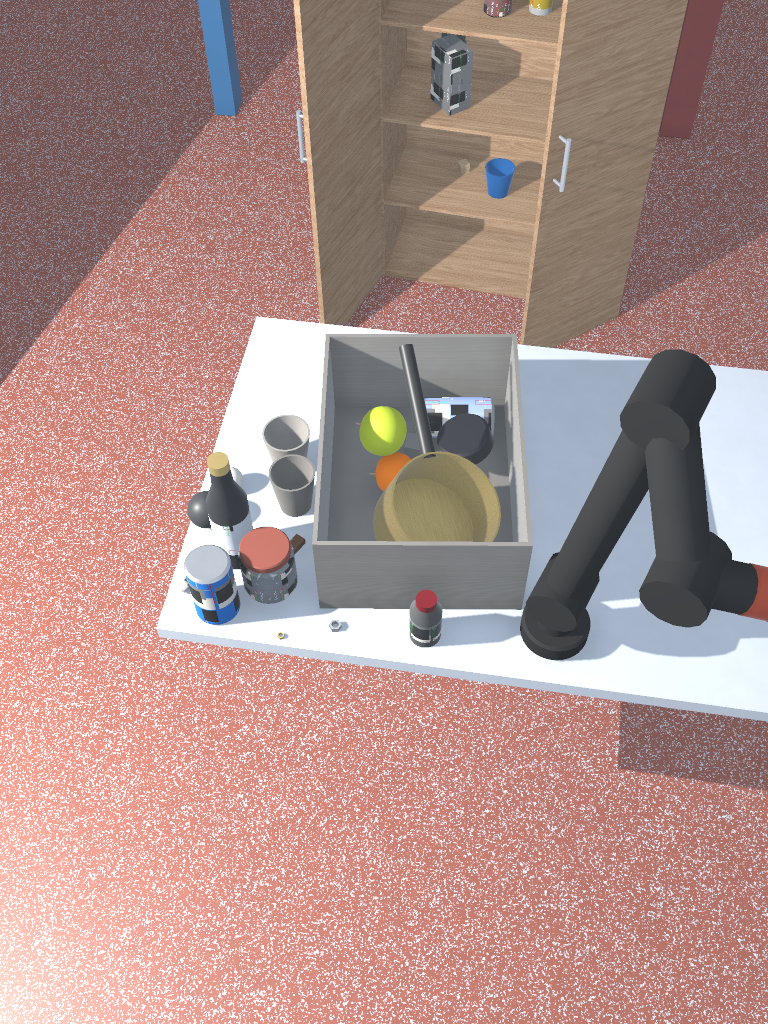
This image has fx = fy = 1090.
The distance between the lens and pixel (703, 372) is 112 cm.
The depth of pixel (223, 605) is 157 cm.
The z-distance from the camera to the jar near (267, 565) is 155 cm.
